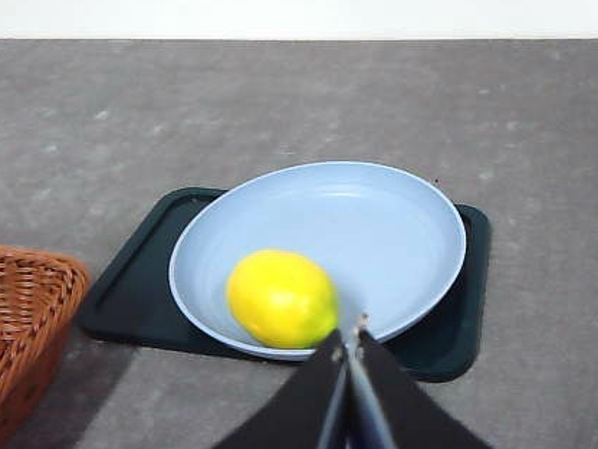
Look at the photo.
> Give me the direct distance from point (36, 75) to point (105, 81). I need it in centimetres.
Around 10.2 centimetres.
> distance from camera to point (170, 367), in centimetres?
Around 41.4 centimetres.
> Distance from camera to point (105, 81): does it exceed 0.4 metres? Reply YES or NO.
YES.
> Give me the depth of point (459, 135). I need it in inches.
Around 23.0 inches.
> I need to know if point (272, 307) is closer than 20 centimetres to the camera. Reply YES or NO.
NO.
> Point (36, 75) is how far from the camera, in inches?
Around 32.4 inches.
